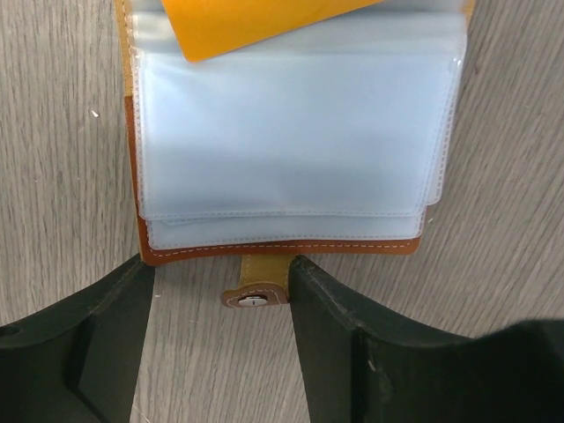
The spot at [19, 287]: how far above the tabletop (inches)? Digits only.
0.0

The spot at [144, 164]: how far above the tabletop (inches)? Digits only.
0.6

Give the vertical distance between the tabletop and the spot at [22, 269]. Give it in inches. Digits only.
0.0

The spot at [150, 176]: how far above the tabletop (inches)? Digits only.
0.6

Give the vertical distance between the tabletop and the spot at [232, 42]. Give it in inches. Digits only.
0.6

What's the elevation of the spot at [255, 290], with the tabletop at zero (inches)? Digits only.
0.8

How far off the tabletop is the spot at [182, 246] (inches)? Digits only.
0.7

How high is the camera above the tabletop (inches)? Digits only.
5.0

